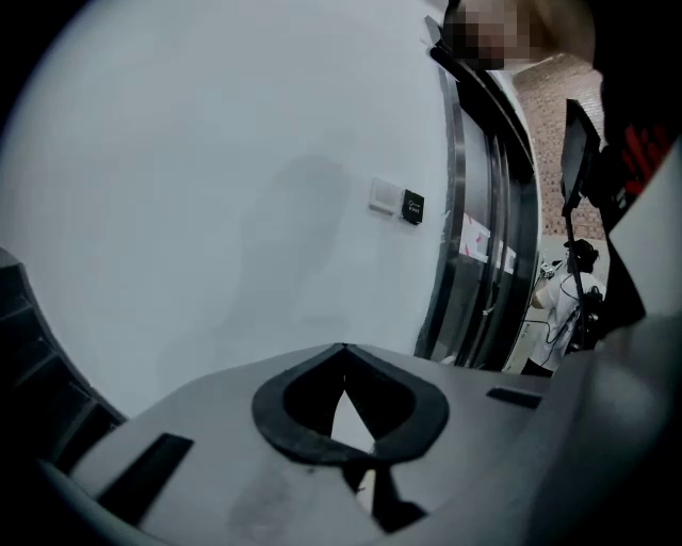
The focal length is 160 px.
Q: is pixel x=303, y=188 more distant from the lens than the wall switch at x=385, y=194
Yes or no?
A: no
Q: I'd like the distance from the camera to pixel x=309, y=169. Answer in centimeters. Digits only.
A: 33.4
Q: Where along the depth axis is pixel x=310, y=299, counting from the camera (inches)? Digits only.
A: 15.2
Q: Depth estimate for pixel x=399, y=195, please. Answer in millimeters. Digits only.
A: 434
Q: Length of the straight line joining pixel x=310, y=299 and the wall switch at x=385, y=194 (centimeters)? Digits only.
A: 34.6
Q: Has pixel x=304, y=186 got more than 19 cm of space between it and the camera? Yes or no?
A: yes
